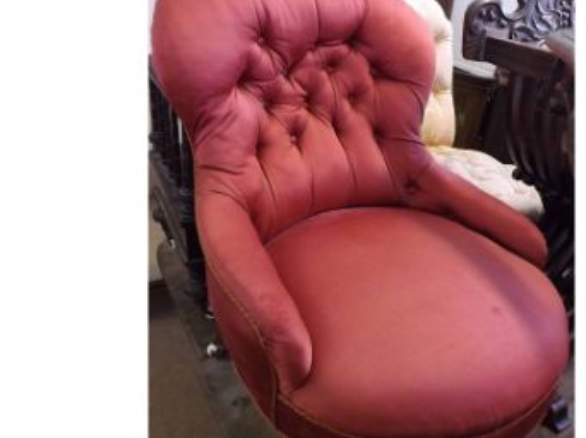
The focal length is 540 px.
Let me know whether the spot at pixel <401, 301> is farther from the camera than 560 mm. (Y/N)
Answer: Y
Checking: how far is the round seat cushion at <415, 331> from my camera right now?
Answer: Estimated at 800 mm.
Give an estimate of the distance between the tufted backrest at <290, 84> and the round seat cushion at <415, 331>.
Answer: Close to 539 mm.
Give the depth of the tufted backrest at <290, 84> relative to the camera.
Answer: The tufted backrest at <290, 84> sits about 1032 mm away.
So how far away from us is the spot at pixel <362, 435> in this picture?
Answer: I'd say 742 mm.
